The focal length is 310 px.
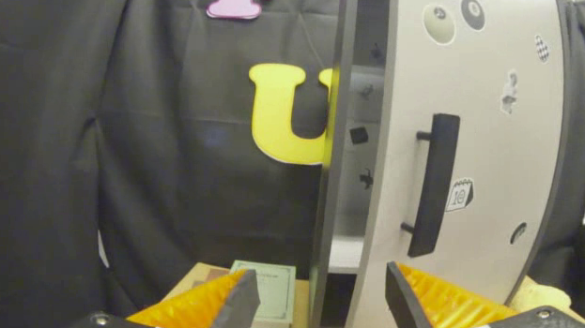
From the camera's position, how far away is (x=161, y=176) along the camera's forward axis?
937mm

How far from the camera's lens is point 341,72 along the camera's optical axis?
1.271 ft

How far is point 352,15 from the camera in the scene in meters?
0.368

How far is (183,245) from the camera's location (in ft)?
3.234

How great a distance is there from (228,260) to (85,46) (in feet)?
3.145

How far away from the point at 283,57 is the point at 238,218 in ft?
1.985

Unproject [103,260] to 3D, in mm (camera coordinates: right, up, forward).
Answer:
(-743, -457, 954)

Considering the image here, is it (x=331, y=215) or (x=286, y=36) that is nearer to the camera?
(x=331, y=215)

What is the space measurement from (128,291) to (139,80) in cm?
96.7

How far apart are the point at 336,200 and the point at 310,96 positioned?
553mm

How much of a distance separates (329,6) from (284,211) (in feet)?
2.556

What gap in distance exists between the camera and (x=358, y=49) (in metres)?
0.671

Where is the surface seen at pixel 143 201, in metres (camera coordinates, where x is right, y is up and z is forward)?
(-0.522, -0.162, 0.954)

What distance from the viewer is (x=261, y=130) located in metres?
0.903

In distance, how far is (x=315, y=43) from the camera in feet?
2.853

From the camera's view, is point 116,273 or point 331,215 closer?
point 331,215

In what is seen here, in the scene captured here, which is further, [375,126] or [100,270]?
[100,270]

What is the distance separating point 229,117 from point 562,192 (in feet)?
3.974

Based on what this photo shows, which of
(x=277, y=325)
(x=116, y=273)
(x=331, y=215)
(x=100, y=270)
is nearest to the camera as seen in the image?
(x=331, y=215)

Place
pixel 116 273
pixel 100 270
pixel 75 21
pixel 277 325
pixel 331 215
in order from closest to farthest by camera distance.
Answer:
1. pixel 331 215
2. pixel 277 325
3. pixel 75 21
4. pixel 100 270
5. pixel 116 273

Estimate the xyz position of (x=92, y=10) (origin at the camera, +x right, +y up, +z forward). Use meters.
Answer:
(-0.707, 0.546, 0.720)

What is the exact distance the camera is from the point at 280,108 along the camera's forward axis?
89.2 centimetres

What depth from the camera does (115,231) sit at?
3.160 feet
